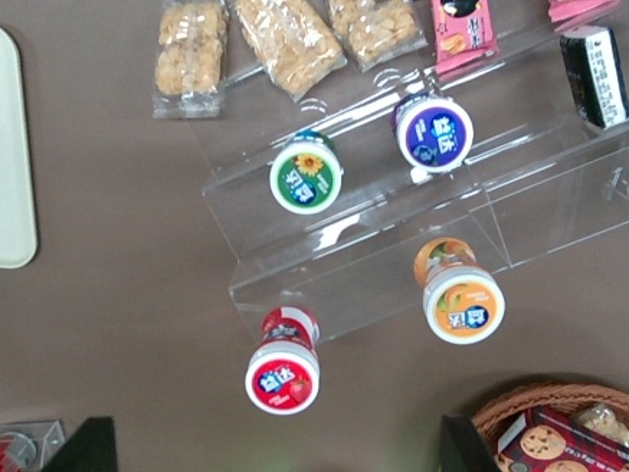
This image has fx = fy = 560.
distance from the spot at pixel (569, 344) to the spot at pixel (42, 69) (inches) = 26.0
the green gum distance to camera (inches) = 16.8
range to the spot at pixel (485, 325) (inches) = 15.4
